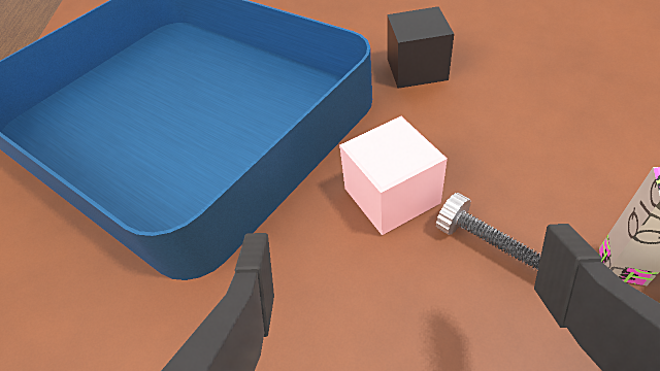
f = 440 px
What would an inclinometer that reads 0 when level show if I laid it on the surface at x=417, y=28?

About 0 deg

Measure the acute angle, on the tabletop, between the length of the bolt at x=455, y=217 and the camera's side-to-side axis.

About 42 deg

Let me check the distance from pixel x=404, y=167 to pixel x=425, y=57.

About 106 mm

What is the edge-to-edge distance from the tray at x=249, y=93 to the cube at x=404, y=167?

About 24 mm

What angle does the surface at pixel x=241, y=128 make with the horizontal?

About 0 deg

